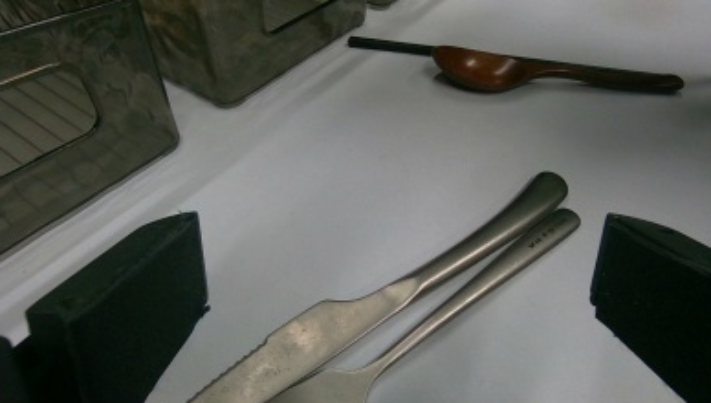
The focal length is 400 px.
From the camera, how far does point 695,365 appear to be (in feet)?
0.212

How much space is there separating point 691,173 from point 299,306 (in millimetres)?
231

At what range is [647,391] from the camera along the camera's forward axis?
0.143m

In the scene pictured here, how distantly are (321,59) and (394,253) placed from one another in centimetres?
16.0

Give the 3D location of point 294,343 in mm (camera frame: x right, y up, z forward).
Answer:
(-22, -52, 146)

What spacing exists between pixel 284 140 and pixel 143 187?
7.3 centimetres

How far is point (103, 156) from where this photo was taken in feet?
0.587

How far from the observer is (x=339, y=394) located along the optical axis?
13.6cm

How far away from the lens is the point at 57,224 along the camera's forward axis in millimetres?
175

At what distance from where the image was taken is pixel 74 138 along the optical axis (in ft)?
0.541

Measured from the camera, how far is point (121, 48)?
164mm

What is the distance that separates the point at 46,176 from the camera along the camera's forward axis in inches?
6.38

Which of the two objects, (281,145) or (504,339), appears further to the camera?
(281,145)

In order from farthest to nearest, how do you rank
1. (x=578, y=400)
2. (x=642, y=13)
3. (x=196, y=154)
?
1. (x=642, y=13)
2. (x=196, y=154)
3. (x=578, y=400)

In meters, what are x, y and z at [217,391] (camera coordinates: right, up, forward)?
(-0.047, -0.064, 0.135)

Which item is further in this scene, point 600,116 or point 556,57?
point 556,57

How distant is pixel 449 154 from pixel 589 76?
0.131m

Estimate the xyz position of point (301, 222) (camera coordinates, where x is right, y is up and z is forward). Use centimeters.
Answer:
(-2.5, -1.0, 18.3)

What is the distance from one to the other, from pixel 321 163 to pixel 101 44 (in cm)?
10.6

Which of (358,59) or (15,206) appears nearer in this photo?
(15,206)

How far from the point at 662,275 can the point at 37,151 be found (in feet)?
0.828

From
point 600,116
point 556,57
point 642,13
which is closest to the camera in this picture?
point 600,116

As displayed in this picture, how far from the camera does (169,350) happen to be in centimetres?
7.5
